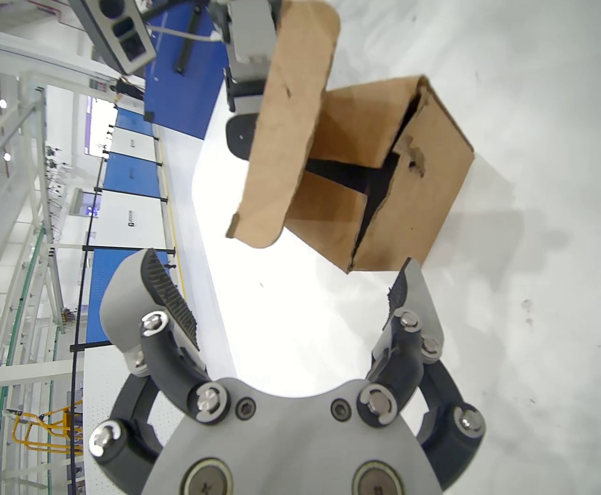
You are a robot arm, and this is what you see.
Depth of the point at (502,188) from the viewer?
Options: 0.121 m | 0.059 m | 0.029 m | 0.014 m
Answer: 0.121 m
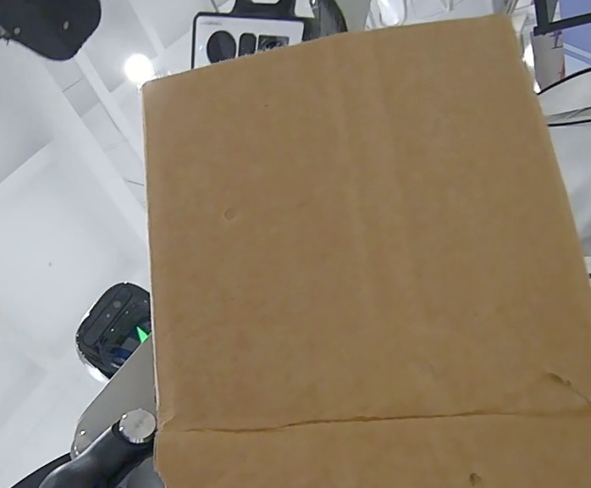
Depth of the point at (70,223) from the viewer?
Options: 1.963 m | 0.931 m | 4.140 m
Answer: 4.140 m
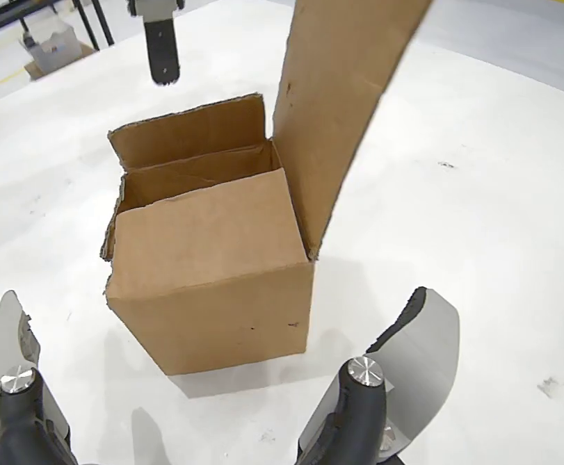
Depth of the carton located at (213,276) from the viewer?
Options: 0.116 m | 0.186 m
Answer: 0.116 m
